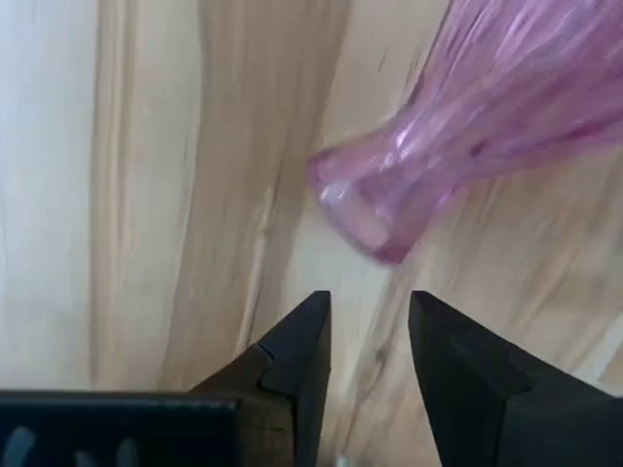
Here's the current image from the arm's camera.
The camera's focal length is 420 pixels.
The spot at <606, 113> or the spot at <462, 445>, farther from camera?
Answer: spot at <606, 113>
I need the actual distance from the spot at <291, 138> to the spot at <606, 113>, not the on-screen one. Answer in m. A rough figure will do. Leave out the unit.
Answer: 0.09
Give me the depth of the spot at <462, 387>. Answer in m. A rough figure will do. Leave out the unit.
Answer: 0.07
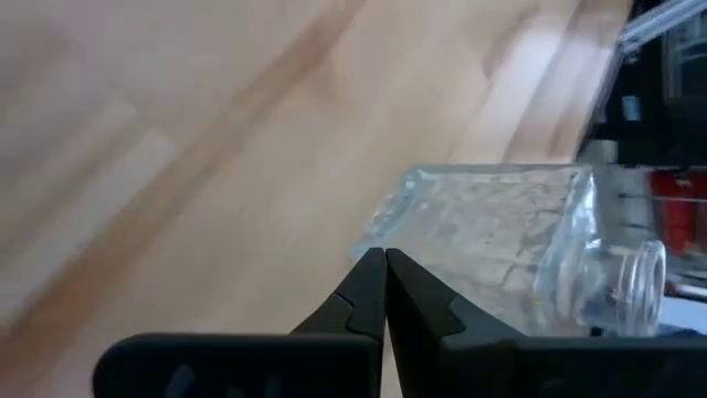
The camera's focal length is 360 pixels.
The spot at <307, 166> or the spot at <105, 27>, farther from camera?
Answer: spot at <307, 166>
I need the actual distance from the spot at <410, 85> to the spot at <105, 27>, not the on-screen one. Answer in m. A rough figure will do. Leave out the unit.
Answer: 0.11
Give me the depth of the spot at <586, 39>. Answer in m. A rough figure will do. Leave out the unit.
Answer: 0.31
